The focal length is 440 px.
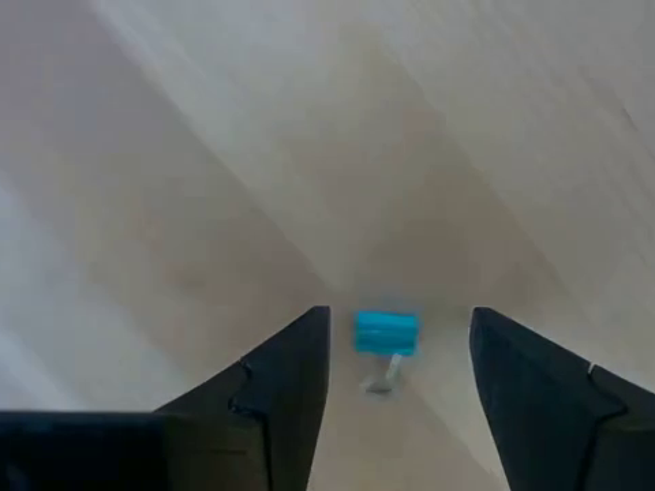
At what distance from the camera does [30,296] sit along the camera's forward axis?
13.0 cm

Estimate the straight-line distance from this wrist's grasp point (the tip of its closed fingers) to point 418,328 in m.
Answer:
0.006

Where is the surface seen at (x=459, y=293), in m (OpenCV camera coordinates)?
(0.034, 0.012, 0.111)

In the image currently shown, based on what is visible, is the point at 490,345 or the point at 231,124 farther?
the point at 231,124

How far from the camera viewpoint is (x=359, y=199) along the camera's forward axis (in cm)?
10.9

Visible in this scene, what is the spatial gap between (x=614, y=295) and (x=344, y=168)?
75mm

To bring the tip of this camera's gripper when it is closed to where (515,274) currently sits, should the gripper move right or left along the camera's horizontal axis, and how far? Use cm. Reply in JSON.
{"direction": "right", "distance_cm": 2.8}

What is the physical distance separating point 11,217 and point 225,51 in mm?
74

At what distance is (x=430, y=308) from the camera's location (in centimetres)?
11.3

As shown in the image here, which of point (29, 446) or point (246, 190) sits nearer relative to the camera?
point (29, 446)

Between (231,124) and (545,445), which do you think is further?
(231,124)

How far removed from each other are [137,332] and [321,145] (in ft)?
0.24

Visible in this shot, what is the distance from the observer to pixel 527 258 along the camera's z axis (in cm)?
10.6

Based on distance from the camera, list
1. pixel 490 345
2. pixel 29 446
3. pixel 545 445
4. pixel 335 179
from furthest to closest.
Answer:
1. pixel 335 179
2. pixel 490 345
3. pixel 545 445
4. pixel 29 446

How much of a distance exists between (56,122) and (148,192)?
0.092 feet

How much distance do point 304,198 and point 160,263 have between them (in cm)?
4.4

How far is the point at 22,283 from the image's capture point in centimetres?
12.9

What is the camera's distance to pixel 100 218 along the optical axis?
0.12 metres

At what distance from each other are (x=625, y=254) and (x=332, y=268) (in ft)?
0.24

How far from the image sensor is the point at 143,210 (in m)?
0.12

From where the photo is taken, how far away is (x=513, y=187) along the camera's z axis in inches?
4.03

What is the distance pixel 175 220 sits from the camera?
0.386 feet

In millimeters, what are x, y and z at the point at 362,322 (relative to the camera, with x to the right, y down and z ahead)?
(9, 20, 114)

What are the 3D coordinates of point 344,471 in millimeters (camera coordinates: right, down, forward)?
(5, 67, 129)

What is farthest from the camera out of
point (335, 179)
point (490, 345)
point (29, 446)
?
point (335, 179)

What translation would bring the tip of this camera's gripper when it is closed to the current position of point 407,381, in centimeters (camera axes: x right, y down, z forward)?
(0.3, 1.7, 1.1)

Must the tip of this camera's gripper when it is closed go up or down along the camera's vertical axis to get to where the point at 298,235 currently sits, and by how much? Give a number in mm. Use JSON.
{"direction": "up", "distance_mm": 23}
